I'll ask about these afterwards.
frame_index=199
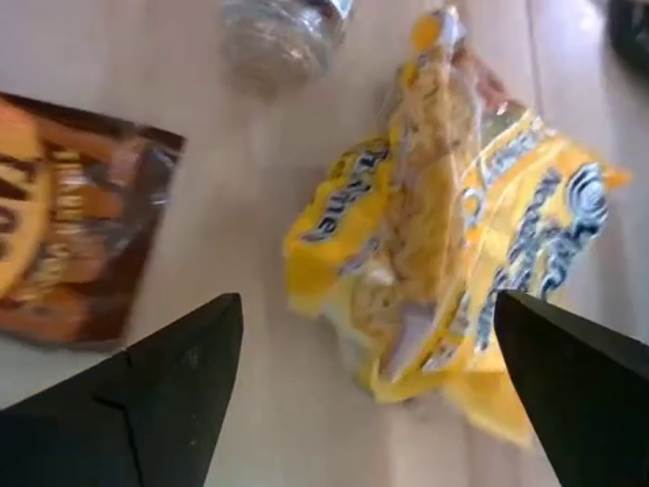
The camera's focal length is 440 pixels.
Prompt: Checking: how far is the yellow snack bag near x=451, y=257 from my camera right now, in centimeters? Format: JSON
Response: {"answer_cm": 12.7}

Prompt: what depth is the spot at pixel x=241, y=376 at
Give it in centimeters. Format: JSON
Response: {"answer_cm": 17.5}

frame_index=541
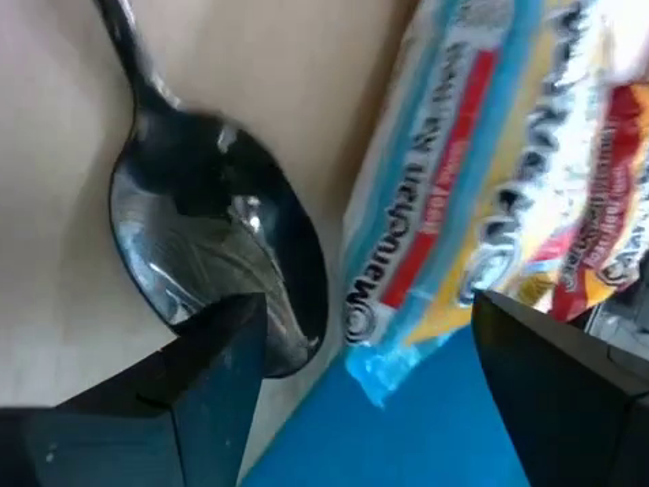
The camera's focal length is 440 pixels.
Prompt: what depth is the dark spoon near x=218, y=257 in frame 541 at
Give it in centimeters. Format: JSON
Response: {"answer_cm": 10.8}

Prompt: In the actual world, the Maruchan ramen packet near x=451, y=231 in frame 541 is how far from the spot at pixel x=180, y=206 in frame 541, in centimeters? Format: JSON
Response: {"answer_cm": 6.6}

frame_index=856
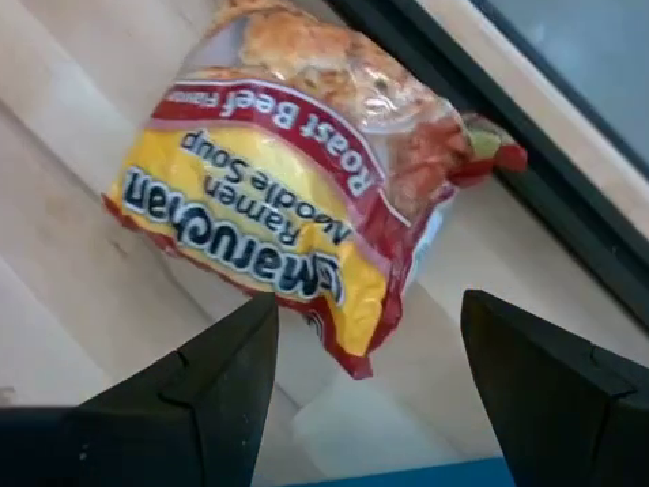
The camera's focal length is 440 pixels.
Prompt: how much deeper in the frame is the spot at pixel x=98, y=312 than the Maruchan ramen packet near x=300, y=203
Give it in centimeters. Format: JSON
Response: {"answer_cm": 6.1}

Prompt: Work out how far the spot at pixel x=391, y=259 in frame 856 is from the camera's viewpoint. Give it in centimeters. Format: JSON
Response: {"answer_cm": 14.8}

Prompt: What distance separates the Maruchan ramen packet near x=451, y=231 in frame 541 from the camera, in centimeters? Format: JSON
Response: {"answer_cm": 11.2}

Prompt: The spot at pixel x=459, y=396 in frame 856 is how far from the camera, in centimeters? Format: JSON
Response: {"answer_cm": 19.4}

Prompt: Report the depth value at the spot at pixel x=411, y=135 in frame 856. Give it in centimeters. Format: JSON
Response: {"answer_cm": 14.5}

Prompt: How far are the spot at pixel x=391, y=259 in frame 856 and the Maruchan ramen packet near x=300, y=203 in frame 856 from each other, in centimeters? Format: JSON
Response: {"answer_cm": 3.6}

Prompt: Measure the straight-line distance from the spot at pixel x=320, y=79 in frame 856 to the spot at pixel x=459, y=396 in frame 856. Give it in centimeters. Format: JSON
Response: {"answer_cm": 14.4}

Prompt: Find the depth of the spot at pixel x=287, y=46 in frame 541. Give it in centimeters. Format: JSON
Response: {"answer_cm": 12.1}

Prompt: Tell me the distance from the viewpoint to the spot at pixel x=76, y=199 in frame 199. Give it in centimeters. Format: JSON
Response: {"answer_cm": 14.8}

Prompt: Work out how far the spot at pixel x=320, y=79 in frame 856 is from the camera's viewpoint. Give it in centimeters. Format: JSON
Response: {"answer_cm": 14.7}

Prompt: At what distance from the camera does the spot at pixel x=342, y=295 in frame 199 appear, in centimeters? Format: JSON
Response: {"answer_cm": 13.5}

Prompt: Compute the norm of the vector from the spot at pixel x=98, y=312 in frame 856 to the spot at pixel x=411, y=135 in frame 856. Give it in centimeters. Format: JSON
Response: {"answer_cm": 15.8}

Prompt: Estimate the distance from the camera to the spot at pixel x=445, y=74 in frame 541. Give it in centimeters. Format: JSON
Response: {"answer_cm": 10.9}

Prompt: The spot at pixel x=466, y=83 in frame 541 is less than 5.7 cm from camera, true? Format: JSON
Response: {"answer": false}

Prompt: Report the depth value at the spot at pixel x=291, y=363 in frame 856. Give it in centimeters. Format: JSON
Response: {"answer_cm": 20.2}

